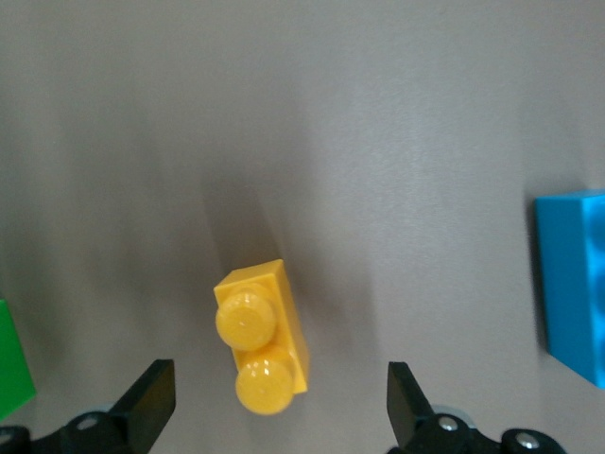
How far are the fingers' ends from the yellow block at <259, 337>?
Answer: Distance is 2.0cm.
